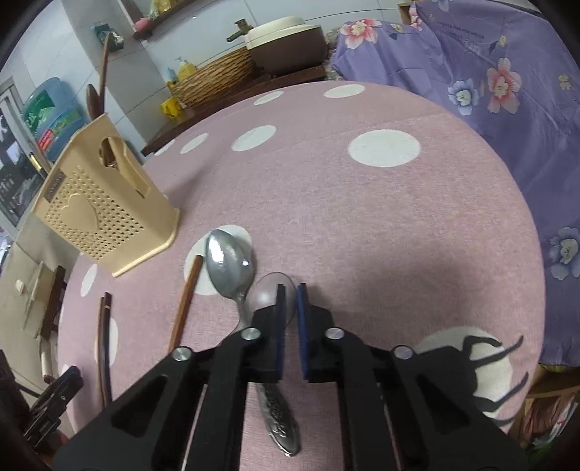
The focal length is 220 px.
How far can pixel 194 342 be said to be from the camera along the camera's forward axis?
0.418 feet

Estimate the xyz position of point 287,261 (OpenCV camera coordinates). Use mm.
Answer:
(-2, 18, 144)

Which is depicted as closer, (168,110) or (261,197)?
(261,197)

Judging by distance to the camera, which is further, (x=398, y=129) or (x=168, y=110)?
(x=168, y=110)

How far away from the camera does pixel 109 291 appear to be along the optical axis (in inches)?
7.97

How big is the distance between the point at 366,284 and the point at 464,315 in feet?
0.195

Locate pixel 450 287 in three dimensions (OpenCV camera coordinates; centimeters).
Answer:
(8.6, 2.9, 9.5)

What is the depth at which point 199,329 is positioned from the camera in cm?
13.3

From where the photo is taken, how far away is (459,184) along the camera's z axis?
12.9 cm

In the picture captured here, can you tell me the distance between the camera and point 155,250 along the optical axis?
0.188 m

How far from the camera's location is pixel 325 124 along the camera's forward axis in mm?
244

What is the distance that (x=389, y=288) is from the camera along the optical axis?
4.29 inches

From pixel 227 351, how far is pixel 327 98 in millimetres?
356

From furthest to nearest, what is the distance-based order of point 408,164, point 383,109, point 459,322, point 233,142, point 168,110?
1. point 168,110
2. point 233,142
3. point 383,109
4. point 408,164
5. point 459,322

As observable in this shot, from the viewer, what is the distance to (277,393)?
9.2 centimetres

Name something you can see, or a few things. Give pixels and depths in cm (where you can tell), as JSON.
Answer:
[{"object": "metal spoon", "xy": [230, 265], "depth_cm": 13.6}, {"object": "purple flowered cloth", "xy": [508, 109]}, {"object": "wicker basket", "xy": [214, 78], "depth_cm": 57.2}, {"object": "clear plastic spoon", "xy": [270, 294]}]

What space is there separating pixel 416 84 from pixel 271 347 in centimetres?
67.9

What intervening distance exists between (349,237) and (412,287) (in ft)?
0.169
